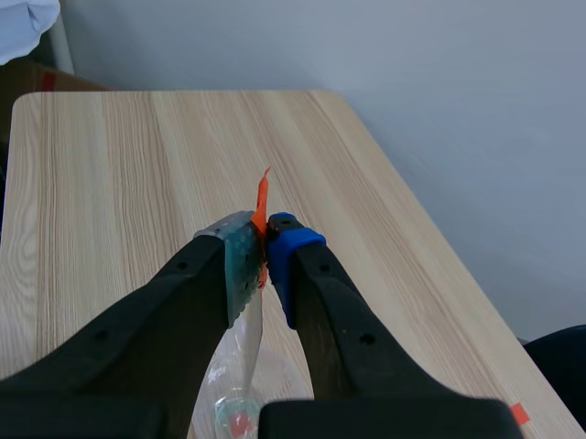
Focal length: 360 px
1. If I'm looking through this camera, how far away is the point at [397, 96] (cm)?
75
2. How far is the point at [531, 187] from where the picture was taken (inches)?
32
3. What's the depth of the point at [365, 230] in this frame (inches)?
22
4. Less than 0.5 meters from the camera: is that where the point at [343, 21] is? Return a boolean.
false
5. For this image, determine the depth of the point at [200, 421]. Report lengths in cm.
35
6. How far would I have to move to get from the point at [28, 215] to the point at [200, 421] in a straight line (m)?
0.32
